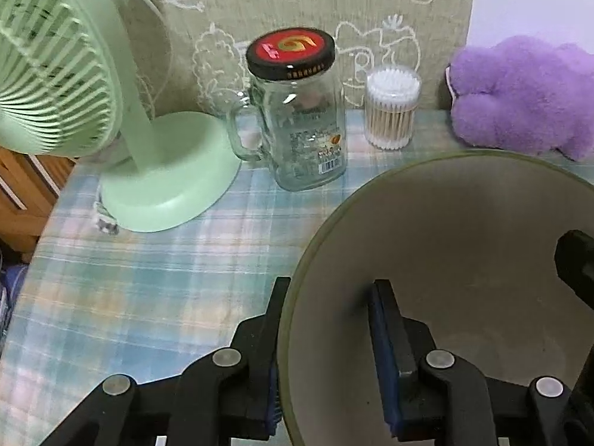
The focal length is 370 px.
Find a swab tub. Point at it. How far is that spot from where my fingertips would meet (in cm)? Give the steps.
Where the fingertips would meet: at (329, 288), depth ~ 13.1 cm
Swab tub: at (393, 111), depth ~ 35.0 cm
Ahead = object depth - fingertip depth = 35.0 - 13.1 = 21.9 cm
Right of the fingertips ~ 6.2 cm
Down from the fingertips ~ -11.4 cm
Total distance = sqrt(ahead**2 + right**2 + down**2) = sqrt(21.9**2 + 6.2**2 + (-11.4)**2) = 25.5 cm
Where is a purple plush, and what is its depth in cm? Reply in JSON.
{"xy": [530, 111], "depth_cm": 33.9}
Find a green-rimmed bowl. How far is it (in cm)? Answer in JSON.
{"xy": [476, 254], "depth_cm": 13.8}
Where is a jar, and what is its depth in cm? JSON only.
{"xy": [300, 117], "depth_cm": 29.0}
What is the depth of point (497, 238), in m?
0.133
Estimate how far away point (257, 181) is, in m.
0.373
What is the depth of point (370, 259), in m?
0.119
